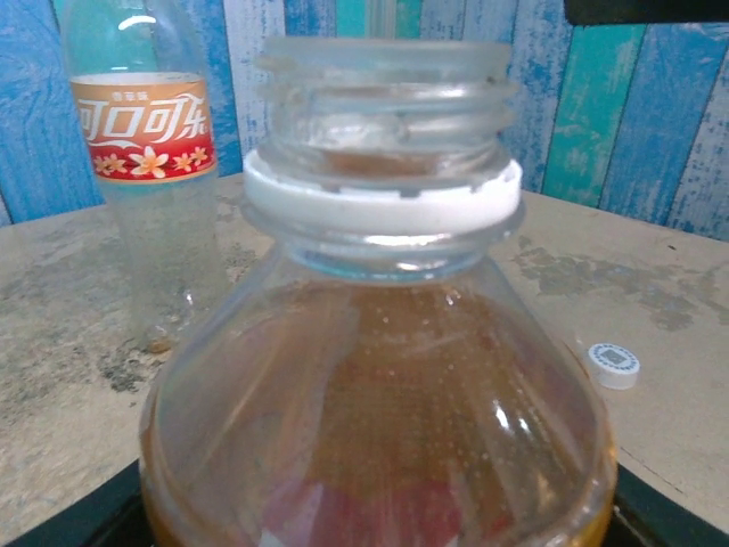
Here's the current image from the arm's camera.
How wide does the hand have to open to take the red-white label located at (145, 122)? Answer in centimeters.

Close to 5.8cm.

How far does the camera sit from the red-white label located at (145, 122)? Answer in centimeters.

Depth: 20.3cm.

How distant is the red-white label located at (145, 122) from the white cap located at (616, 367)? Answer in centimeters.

Estimated: 28.8cm.

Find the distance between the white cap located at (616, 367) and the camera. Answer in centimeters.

About 26.5cm from the camera.

